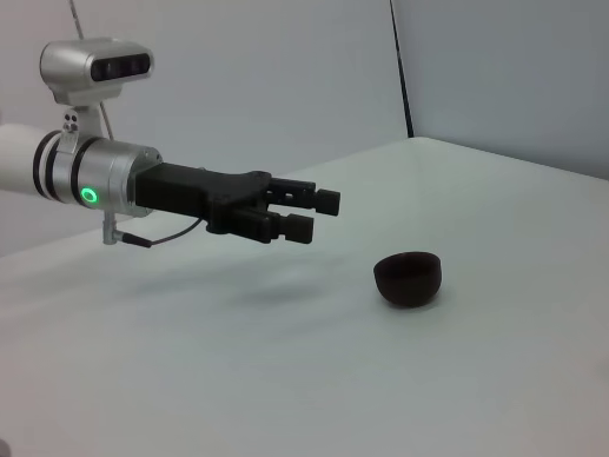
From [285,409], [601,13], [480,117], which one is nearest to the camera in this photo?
[285,409]

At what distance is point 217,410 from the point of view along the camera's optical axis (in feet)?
1.51

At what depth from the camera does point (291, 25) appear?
91.1 centimetres

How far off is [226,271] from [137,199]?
0.449ft

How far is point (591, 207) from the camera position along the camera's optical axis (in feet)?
2.15

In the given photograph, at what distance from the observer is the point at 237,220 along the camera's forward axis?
563mm

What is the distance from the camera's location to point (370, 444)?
1.305 feet

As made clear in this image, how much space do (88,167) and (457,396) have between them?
1.086ft

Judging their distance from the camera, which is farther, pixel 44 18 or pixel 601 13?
pixel 44 18

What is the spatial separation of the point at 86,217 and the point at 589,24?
604mm

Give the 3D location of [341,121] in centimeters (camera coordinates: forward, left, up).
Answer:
(97.9, -5.0, 14.7)

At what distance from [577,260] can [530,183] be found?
8.10 inches

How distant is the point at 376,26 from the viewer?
956 mm

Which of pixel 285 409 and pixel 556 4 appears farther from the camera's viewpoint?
pixel 556 4

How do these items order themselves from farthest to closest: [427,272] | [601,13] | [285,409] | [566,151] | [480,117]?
1. [480,117]
2. [566,151]
3. [601,13]
4. [427,272]
5. [285,409]

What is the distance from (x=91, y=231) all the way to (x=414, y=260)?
1.583ft

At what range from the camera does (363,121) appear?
994mm

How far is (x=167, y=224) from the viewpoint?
0.85 meters

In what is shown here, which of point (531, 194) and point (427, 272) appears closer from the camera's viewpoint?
point (427, 272)

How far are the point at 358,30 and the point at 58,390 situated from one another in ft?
2.04

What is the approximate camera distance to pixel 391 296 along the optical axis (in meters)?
0.54

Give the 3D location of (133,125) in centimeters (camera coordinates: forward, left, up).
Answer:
(87.5, 20.6, 12.5)

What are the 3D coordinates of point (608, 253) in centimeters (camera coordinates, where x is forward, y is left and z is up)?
(56.1, -24.1, -2.0)
